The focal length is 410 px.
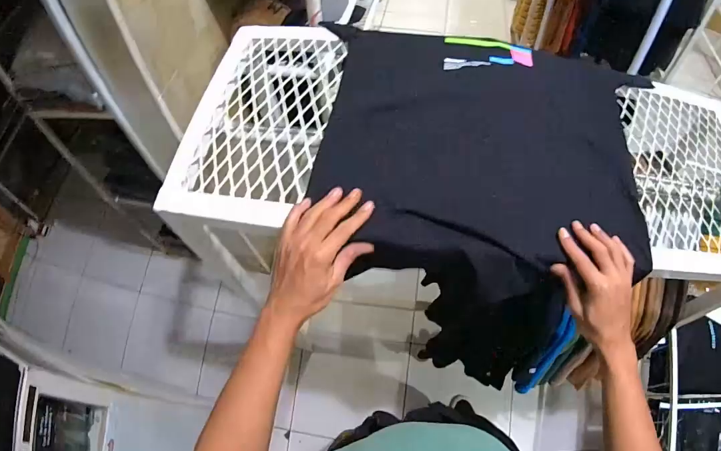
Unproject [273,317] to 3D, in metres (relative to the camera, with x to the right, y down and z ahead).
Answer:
(-0.103, 0.107, 0.468)

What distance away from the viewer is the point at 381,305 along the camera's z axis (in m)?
1.492

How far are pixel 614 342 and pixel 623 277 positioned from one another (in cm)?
8.1

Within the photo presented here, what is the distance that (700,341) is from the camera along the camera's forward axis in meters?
0.813

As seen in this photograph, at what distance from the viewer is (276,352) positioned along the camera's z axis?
17.64 inches

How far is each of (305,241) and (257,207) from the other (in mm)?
90

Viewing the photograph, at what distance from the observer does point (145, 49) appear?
697 millimetres

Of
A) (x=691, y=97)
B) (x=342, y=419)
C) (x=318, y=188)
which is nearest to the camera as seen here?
(x=318, y=188)

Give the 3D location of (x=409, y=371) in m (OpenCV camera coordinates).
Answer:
(0.167, 0.525, 1.409)

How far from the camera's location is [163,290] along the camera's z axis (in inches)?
61.31

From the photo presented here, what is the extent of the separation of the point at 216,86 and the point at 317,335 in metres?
1.052

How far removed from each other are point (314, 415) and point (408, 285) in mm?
599

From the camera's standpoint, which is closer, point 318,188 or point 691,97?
point 318,188

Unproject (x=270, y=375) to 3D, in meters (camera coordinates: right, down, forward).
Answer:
(-0.105, 0.167, 0.434)

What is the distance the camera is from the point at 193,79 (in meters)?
0.830

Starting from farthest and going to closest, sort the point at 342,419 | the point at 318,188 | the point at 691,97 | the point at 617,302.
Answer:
the point at 342,419 > the point at 691,97 > the point at 318,188 > the point at 617,302

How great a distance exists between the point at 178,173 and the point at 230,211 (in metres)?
0.112

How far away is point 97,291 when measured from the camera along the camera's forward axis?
4.873 feet

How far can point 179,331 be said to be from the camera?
1527mm

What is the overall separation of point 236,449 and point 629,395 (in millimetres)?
443

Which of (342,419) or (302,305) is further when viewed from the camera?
(342,419)

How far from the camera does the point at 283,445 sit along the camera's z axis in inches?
51.43

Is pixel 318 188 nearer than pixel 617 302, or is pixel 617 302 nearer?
pixel 617 302
